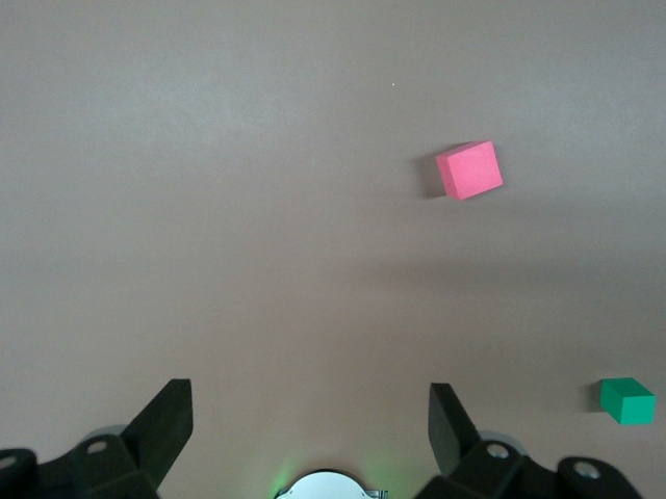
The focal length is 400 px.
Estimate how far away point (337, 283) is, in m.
0.614
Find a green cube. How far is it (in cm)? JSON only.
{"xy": [628, 400], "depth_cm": 60.9}
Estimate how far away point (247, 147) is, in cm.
56.4
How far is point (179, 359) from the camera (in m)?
0.648
